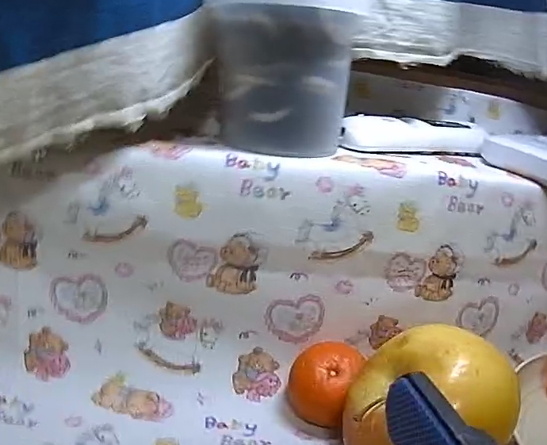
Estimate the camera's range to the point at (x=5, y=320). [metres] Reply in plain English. The point at (x=5, y=320) sits 0.265 m from the camera.
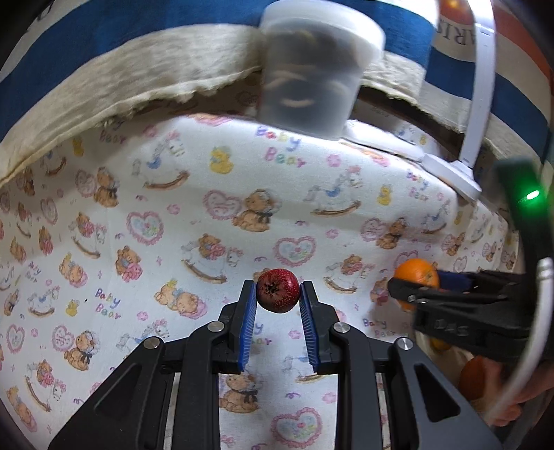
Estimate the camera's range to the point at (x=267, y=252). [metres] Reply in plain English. The point at (x=267, y=252) sits 0.177 m from the camera.
